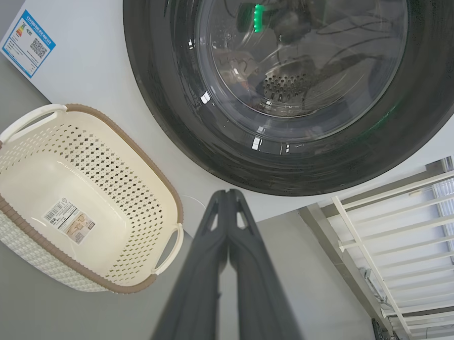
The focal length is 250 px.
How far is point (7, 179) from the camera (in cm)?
36.3
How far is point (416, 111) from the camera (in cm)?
32.4
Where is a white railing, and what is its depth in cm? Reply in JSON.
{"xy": [424, 217], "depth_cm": 142.0}
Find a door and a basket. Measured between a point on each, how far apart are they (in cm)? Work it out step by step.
Door: pixel (165, 103), depth ~ 37.2 cm
Basket: pixel (63, 178), depth ~ 43.6 cm
Gap across the image ~ 23.5 cm
Depth gap = 43.6 - 37.2 = 6.4 cm
Distance = sqrt(gap across the image**2 + depth gap**2) = sqrt(23.5**2 + 6.4**2) = 24.4 cm
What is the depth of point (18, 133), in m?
0.30
